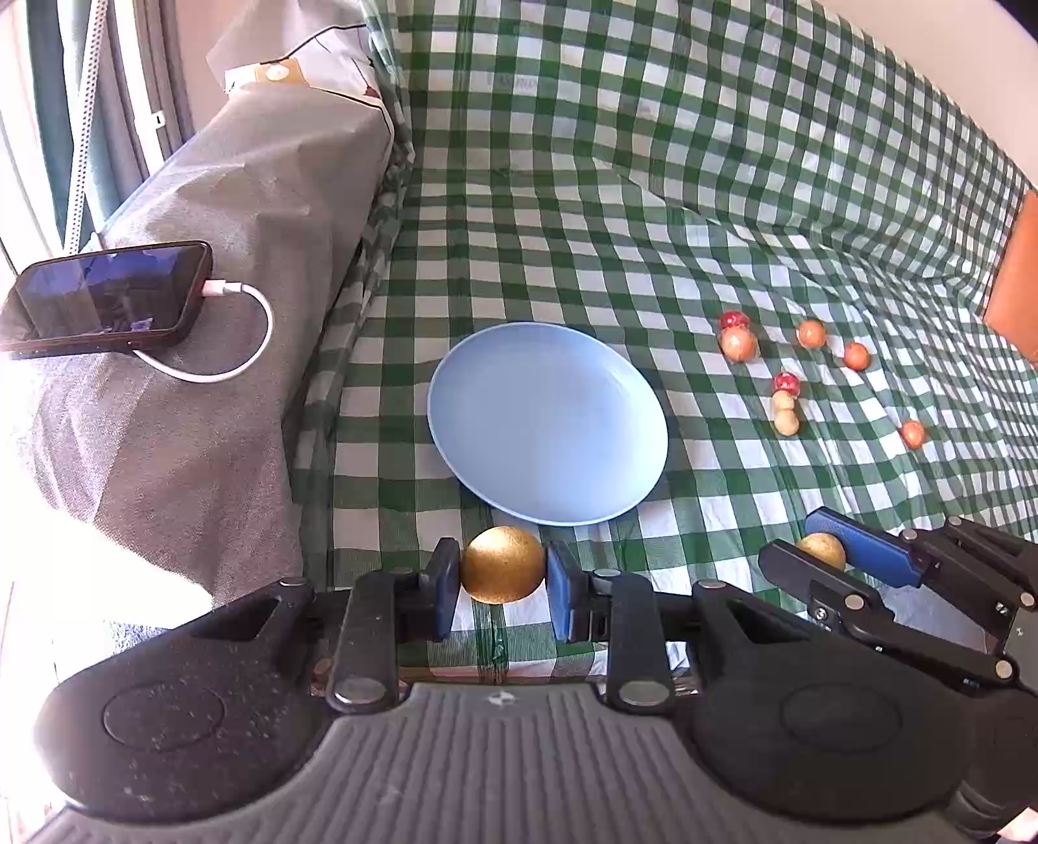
Q: If the picture were gradually cropped from its left side, which of the golden-brown round fruit at (503, 563) or the phone would survive longer?
A: The golden-brown round fruit.
Q: If I tell someone to run a cable straight from the camera to one object, which needs less cable, the phone or the golden-brown round fruit at (503, 563)?
A: The golden-brown round fruit.
Q: In which direction, rightward or leftward from the camera, would a sideways sweep of the phone bring it into contact with the golden-brown round fruit at (503, 563)?
A: Rightward.
Q: Would it be correct to say the phone sits farther from the lens than the golden-brown round fruit at (503, 563)?
A: Yes.
